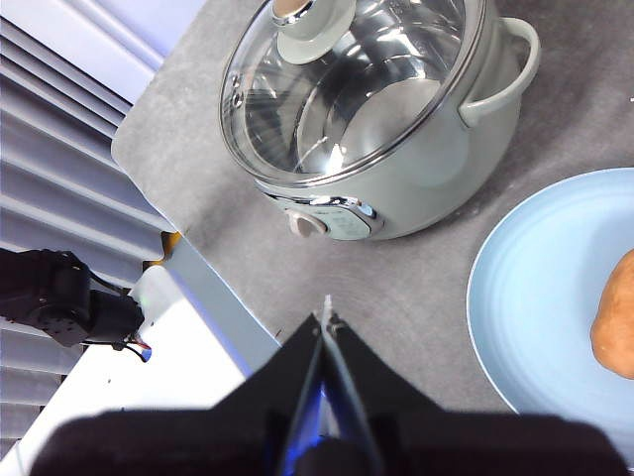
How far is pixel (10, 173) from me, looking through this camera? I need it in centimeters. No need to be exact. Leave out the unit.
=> 107
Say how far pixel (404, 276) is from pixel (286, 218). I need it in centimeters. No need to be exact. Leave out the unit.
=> 17
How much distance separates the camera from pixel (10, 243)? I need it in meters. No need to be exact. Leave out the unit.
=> 1.10
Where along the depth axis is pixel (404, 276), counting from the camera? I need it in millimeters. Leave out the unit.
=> 414
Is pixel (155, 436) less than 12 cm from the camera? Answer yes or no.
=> yes
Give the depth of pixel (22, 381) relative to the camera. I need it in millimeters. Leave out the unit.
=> 1233
